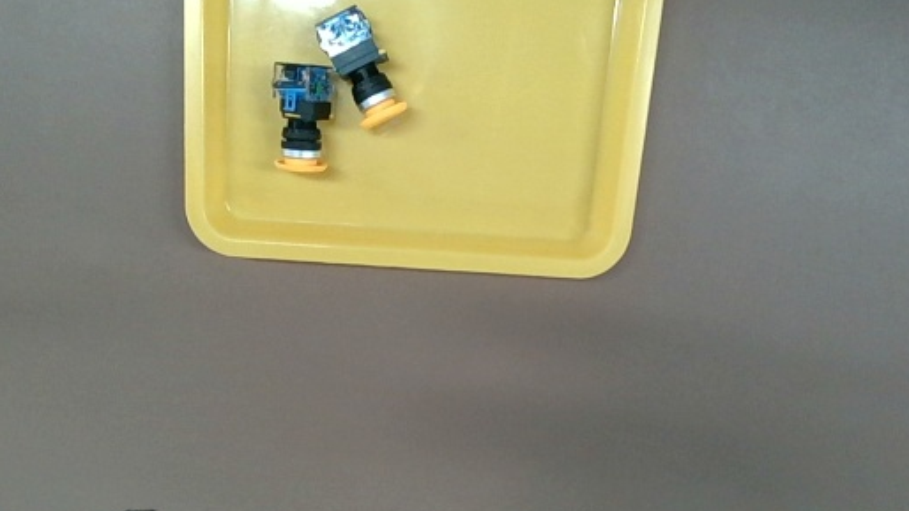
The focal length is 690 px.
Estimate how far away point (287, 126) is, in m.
0.495
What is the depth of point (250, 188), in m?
0.531
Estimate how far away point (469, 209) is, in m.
0.536
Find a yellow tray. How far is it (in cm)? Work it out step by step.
Location: (510, 4)
Edge pixels: (187, 59), (649, 92)
Size in pixels = √((649 - 187)² + (92 - 59)²) = 463 px
True size ≈ 33.4 cm
Depth = focal length × true size / size in pixels = 690 × 33.4 / 463 = 49.8 cm
